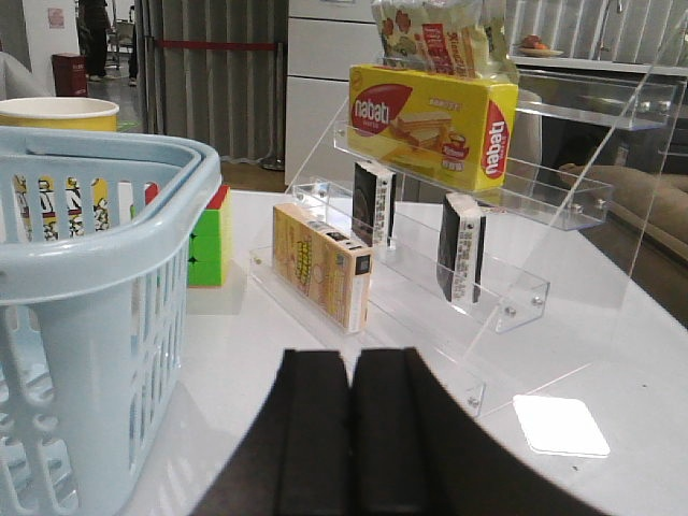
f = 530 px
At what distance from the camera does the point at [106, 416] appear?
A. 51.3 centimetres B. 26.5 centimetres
B. 26.5 centimetres
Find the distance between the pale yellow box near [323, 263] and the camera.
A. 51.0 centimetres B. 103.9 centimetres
A. 51.0 centimetres
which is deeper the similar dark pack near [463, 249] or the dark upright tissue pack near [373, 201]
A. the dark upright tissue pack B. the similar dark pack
A. the dark upright tissue pack
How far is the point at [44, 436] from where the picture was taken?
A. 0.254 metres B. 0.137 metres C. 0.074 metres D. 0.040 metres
A. 0.254 metres
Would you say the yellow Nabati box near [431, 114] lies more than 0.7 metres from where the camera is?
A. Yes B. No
B. No
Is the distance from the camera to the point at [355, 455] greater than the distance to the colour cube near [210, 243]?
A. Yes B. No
B. No
